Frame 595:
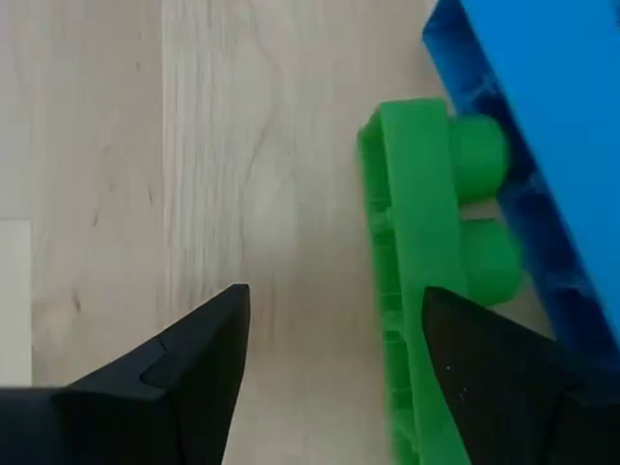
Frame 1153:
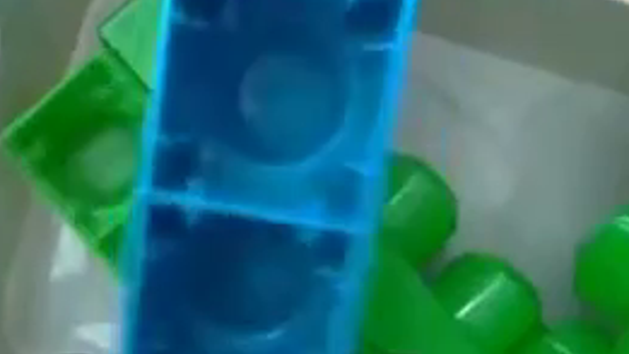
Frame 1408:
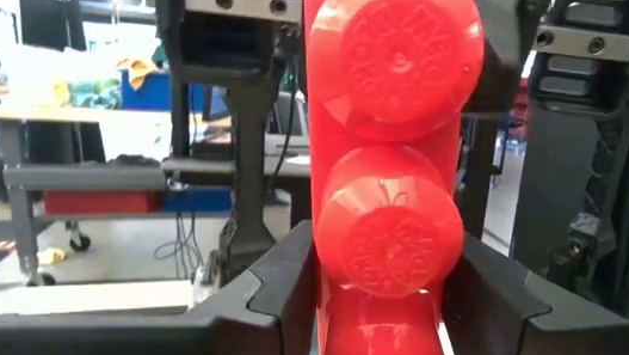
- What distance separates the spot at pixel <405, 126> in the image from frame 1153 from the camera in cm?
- ~21.0 cm.
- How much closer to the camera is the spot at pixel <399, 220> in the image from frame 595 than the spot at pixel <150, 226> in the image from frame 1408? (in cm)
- 308.6 cm.
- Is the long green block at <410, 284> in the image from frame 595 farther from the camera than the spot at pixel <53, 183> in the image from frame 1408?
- No.
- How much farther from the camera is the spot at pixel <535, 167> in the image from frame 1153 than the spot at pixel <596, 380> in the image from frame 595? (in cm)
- 15.2 cm.
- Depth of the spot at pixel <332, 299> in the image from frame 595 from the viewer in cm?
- ~14.1 cm.
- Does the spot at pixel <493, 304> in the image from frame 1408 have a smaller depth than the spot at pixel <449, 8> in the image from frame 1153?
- Yes.
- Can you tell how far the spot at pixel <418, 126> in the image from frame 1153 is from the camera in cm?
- ~21.1 cm.
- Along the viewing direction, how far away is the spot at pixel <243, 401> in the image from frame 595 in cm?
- ~13.9 cm.
